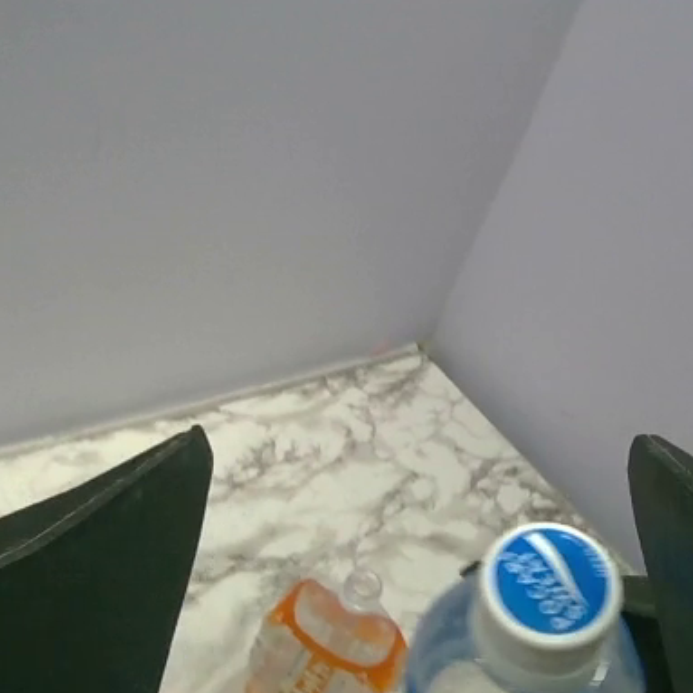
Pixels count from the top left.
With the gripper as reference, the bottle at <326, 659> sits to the left.
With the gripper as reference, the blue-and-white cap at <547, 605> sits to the right.
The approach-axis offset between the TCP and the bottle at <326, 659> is 8.6 cm.
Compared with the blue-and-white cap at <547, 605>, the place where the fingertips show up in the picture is higher.
